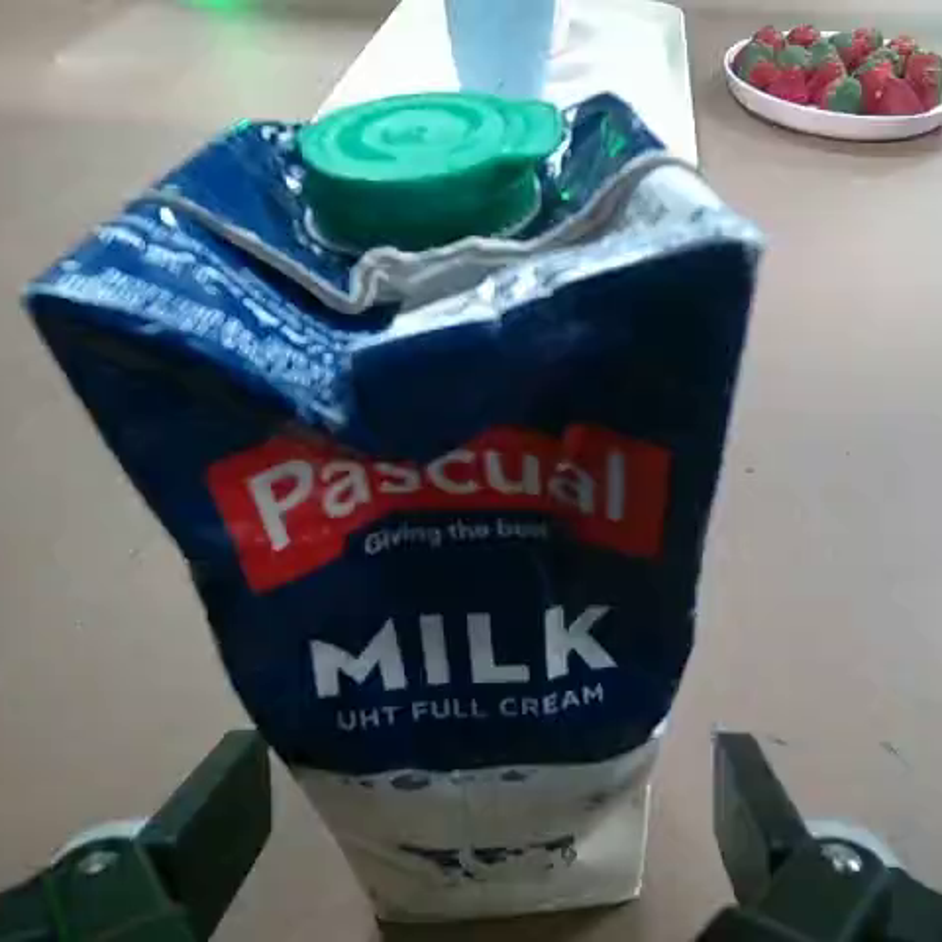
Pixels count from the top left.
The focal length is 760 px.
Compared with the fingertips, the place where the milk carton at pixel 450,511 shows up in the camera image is higher.
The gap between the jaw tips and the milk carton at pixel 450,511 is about 3.1 inches.
